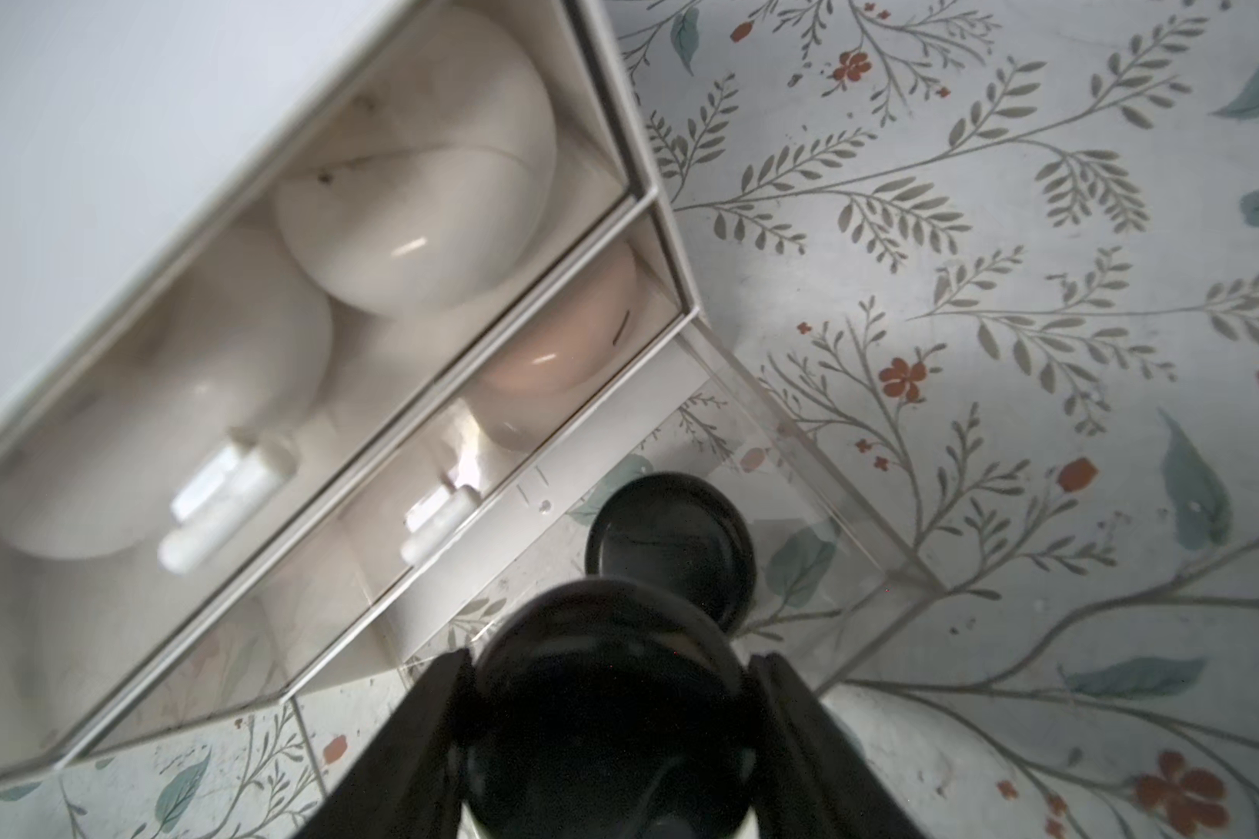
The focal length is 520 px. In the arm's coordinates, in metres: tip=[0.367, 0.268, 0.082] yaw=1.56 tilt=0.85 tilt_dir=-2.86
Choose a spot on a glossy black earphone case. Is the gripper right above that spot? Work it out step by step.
Glossy black earphone case: at (602, 747)
Where the gripper would land: (618, 681)
Offset right in the picture ≈ 0.003 m
Offset up in the picture ≈ -0.005 m
Picture right, in the arm's axes = (cos(yaw), sin(yaw)) = (cos(1.56), sin(1.56)) = (0.011, 1.000)
Picture up, in the arm's axes = (-sin(yaw), cos(yaw)) = (-1.000, 0.011)
Move = offset right × picture right + offset up × picture up = 0.003 × (0.011, 1.000) + (-0.005) × (-1.000, 0.011) = (0.005, 0.003) m
Goal = tip + move = (0.367, 0.268) + (0.005, 0.003) = (0.372, 0.271) m
Distance to move = √(0.005² + 0.003²) = 0.006 m
Lined up (within 0.02 m)? 0.006 < 0.02, so yes
